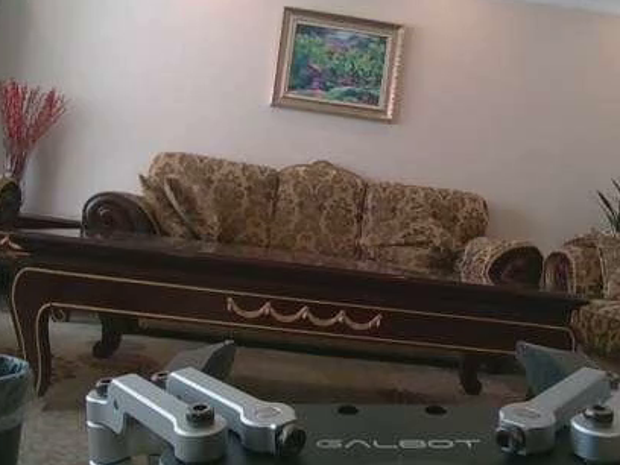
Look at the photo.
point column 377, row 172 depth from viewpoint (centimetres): 385.6
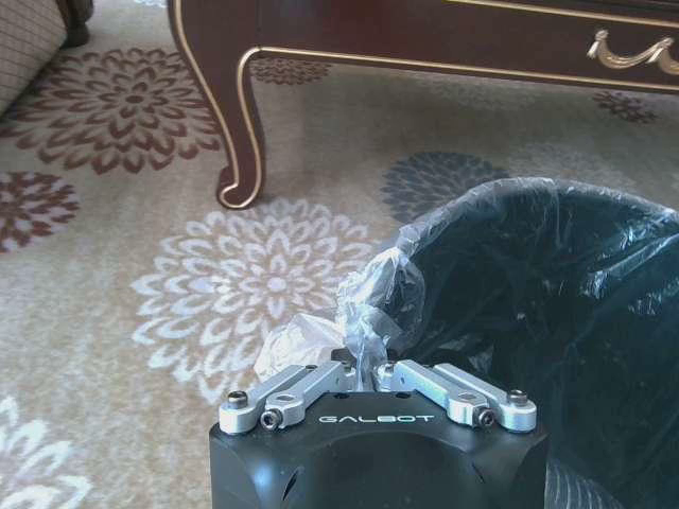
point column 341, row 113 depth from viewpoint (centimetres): 111.5
